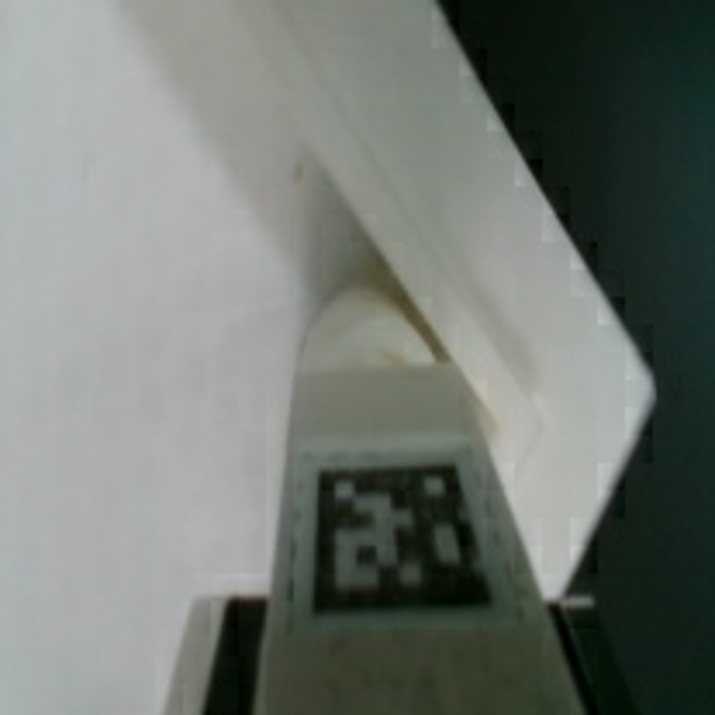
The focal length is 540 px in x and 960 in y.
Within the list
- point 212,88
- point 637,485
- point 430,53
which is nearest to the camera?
point 430,53

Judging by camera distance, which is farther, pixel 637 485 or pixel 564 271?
pixel 637 485

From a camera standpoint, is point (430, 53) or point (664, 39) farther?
point (664, 39)

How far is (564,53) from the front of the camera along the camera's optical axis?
0.141m

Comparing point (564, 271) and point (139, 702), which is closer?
point (564, 271)

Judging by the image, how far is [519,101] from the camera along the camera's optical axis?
141mm

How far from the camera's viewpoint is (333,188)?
0.136m

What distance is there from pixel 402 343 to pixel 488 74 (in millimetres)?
46

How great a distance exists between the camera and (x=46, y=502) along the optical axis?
0.135 metres

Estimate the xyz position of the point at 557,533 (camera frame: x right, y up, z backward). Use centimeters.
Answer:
(4.6, -2.3, -12.6)

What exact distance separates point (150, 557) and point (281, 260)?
0.055m

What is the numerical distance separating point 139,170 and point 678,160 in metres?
0.141

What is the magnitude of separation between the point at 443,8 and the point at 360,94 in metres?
0.039

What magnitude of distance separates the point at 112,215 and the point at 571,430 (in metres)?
0.110

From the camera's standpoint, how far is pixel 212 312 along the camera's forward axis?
13.6 cm

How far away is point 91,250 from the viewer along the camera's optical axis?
13.0cm

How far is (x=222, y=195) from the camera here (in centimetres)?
13.3

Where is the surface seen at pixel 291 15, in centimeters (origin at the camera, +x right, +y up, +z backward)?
(-1.3, 3.7, -10.5)

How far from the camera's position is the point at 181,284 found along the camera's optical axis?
0.134 metres

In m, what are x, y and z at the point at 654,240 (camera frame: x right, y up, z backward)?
(0.082, 0.018, -0.151)

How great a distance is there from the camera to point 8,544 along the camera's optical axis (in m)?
0.135

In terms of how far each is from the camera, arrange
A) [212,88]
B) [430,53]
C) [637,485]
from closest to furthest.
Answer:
[430,53] → [212,88] → [637,485]

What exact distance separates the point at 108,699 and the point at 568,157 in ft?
0.474
